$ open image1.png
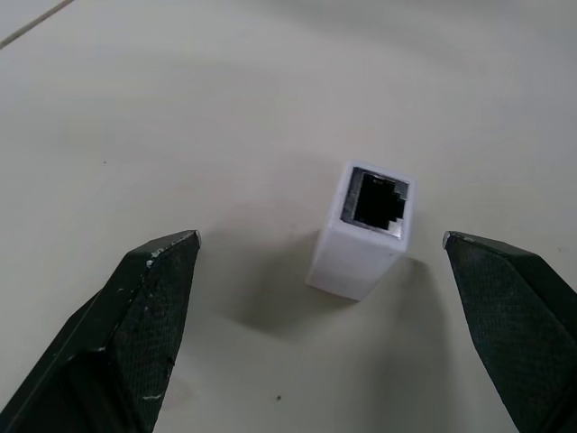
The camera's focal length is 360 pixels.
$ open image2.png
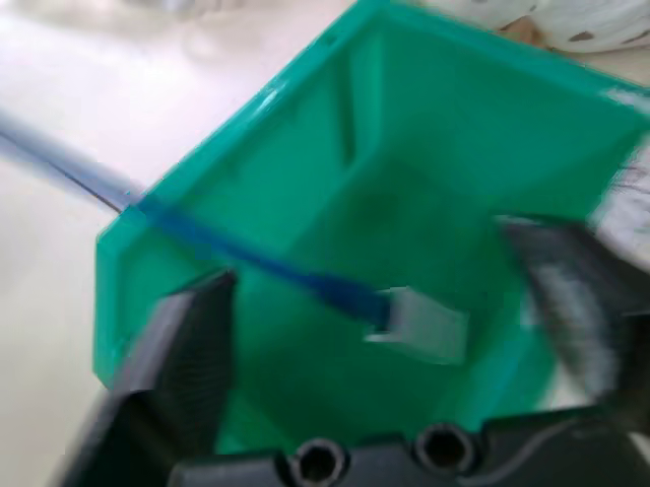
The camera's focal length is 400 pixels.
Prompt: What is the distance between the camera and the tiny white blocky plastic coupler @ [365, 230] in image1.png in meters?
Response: Maybe 0.082 m.

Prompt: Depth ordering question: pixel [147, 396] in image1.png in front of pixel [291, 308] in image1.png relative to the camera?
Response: yep

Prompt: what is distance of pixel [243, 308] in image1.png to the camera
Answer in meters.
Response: About 0.097 m.

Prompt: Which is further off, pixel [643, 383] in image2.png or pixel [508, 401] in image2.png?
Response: Pixel [508, 401] in image2.png is more distant.

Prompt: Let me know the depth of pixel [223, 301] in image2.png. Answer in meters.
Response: About 0.092 m.

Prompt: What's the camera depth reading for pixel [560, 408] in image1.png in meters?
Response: It's roughly 0.061 m from the lens.

